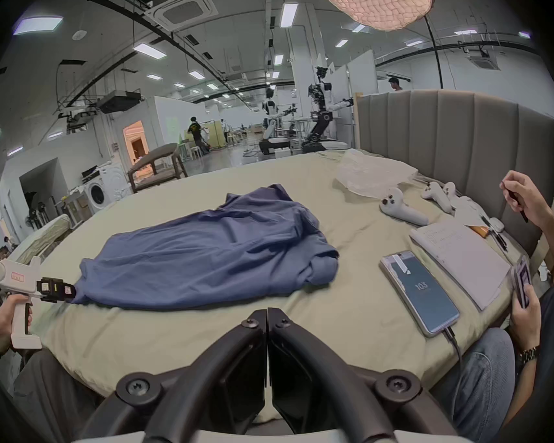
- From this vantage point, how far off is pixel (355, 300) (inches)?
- 8.8 inches
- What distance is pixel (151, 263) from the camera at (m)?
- 0.344 meters
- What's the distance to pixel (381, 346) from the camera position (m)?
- 0.157 meters
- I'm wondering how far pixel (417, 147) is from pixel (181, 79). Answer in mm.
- 8630 millimeters
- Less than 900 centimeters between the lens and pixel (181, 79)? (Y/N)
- Y
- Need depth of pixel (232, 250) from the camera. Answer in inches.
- 12.9 inches
